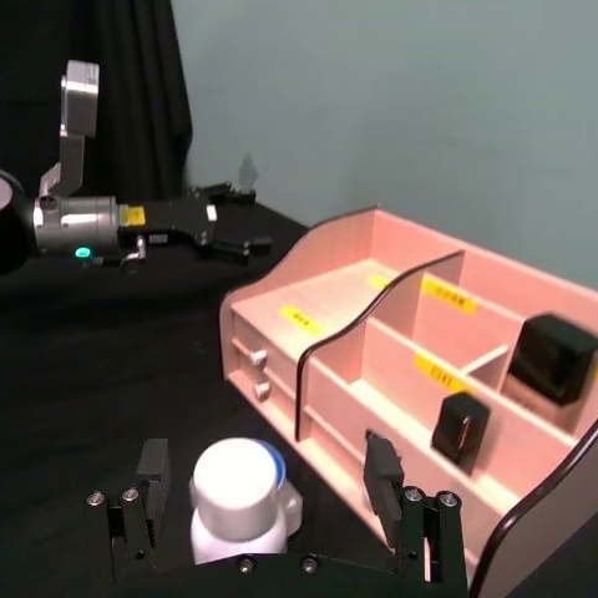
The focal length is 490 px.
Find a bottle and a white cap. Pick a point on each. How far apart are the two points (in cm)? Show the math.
Bottle: pixel (249, 507), depth ≈ 19.2 cm
White cap: pixel (236, 485), depth ≈ 19.7 cm
Offset across the image ≈ 0.9 cm
Depth offset = 19.7 − 19.2 = 0.5 cm
Straight-line distance = √(offset across the image² + depth offset²) = √(0.9² + 0.5²) = 1.0 cm
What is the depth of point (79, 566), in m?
0.320
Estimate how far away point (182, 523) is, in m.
0.345
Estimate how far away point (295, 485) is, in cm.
37.0
